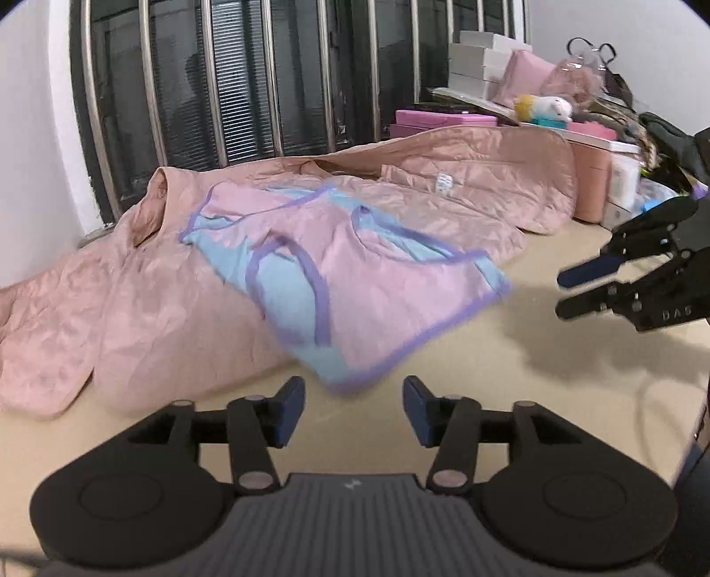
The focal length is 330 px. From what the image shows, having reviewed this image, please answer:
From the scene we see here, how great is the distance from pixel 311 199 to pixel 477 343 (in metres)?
0.379

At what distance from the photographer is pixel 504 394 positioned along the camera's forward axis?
0.704ft

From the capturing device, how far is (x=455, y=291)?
30.9 centimetres

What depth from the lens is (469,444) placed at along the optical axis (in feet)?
0.235

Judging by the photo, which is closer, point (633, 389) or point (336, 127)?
point (633, 389)

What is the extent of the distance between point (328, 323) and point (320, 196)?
332 mm

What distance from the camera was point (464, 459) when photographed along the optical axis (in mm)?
66

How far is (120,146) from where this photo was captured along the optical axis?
55.7 centimetres

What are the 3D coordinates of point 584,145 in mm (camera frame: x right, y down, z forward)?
(373, -253, 399)

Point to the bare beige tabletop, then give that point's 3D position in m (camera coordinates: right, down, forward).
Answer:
[466,355], at (0.088, 0.042, 0.249)

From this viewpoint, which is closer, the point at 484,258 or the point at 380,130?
the point at 484,258

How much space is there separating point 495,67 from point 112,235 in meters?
0.880

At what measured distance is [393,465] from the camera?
0.592ft

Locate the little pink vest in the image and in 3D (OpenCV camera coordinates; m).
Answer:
[355, 284], at (0.001, -0.017, 0.324)

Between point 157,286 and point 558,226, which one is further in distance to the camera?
point 558,226

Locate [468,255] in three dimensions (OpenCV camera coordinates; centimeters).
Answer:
(12.9, -5.2, 35.7)

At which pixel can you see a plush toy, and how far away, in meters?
[548, 108], 0.464 meters

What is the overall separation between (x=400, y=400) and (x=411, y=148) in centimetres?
54.0

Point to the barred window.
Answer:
(261, 78)

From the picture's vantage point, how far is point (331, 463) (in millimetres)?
183

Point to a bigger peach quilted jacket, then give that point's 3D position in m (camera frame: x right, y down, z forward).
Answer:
(111, 310), at (-0.250, 0.009, 0.276)

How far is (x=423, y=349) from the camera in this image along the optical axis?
25.7 centimetres
